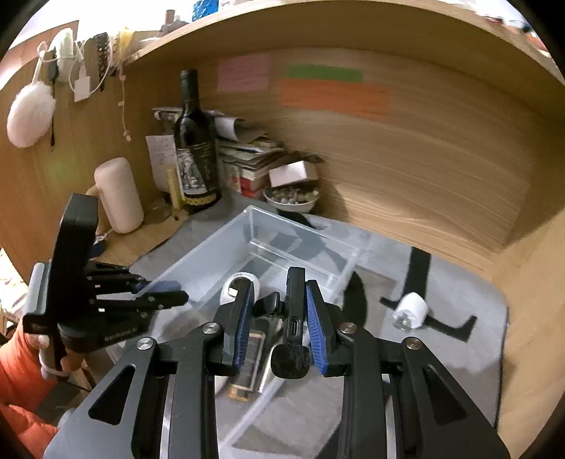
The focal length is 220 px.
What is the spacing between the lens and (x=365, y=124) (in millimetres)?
326

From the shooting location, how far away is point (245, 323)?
0.287 feet

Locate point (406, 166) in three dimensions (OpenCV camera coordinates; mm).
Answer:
(229, -120, 324)

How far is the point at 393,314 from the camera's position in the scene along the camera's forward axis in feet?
0.813

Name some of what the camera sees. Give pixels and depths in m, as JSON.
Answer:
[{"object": "cream cylinder", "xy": [118, 194], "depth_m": 0.334}, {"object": "small white cylinder", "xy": [411, 309], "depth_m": 0.217}, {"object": "small black wireless microphone", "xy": [295, 318], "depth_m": 0.105}, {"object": "bin", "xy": [283, 226], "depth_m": 0.287}]

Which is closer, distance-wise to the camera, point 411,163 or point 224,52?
point 411,163

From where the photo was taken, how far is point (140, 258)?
322mm

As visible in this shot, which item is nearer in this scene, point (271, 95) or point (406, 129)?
point (406, 129)

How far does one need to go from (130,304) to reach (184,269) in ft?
0.275

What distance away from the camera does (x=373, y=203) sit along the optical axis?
0.398 m

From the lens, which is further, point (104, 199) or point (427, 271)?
point (104, 199)

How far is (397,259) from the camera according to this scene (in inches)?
12.72

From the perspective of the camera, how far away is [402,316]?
230mm

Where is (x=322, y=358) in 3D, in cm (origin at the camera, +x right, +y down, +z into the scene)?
(1.6, 4.5, 6.9)

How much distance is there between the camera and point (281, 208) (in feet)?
1.286

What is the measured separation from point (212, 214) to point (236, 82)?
0.306m

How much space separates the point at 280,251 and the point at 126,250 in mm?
297

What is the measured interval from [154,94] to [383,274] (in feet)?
1.920
